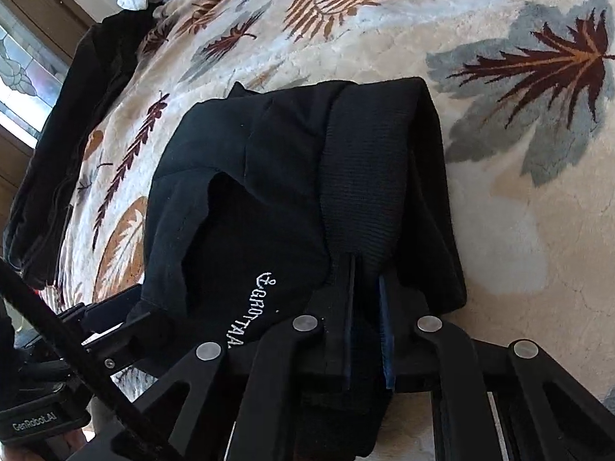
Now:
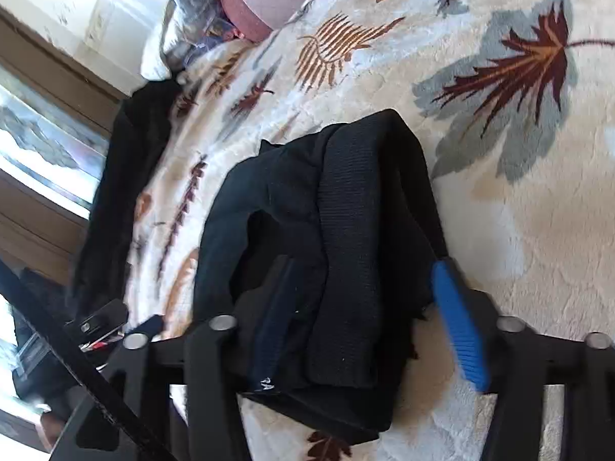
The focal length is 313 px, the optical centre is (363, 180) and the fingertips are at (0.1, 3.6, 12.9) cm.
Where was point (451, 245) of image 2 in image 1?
[462, 245]
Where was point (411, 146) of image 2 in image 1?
[432, 124]
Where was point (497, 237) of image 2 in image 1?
[517, 244]
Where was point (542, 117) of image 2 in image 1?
[574, 122]
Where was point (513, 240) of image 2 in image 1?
[535, 251]
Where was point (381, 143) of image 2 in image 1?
[410, 118]
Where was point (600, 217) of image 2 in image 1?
out of view
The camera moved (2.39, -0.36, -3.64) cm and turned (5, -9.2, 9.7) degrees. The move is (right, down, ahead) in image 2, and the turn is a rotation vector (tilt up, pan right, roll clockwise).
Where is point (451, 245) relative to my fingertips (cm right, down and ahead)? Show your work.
Same point in image 1: (462, 245)
Lens distortion: small
Corrected for the turn = (462, 245) rotated by (-5, 9.2, -9.7) degrees = (537, 256)
Parallax in x = 537 - 451 = 86 px
Pixels from centre = 537 - 363 = 174 px
Depth = (focal length * move right - pixels from centre * move ahead) / parallax = (313 * 2.39 - 174 * (-3.64)) / 86 = (748.07 - (-633.36)) / 86 = 1381.43 / 86 = 16.1 cm
Right of the camera ~ 4.7 cm
Down from the camera ~ 3.5 cm
Offset = (right, down, depth) - fingertips = (4.7, 3.5, 16.1) - (0.1, 3.6, 12.9) = (4.6, -0.1, 3.2) cm
If I closed now, would that point be between the fingertips? no
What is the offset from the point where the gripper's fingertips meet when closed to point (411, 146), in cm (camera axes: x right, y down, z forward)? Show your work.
Same point in image 1: (432, 124)
Lens distortion: small
Corrected for the turn = (432, 124) rotated by (-5, 9.2, -9.7) degrees = (477, 134)
Parallax in x = 477 - 411 = 66 px
Pixels from centre = 477 - 363 = 114 px
Depth = (focal length * move right - pixels from centre * move ahead) / parallax = (313 * 2.39 - 114 * (-3.64)) / 66 = (748.07 - (-414.96)) / 66 = 1163.03 / 66 = 17.6 cm
Right of the camera = (x - centre x) * depth / focal length = (411 - 363) * 17.6 / 313 = 2.7 cm
Down from the camera = (y - centre y) * depth / focal length = (146 - 180) * 17.6 / 313 = -1.9 cm
Offset = (right, down, depth) - fingertips = (2.7, -1.9, 17.6) - (0.1, 3.6, 12.9) = (2.6, -5.5, 4.7) cm
If I closed now, would that point be between the fingertips? no
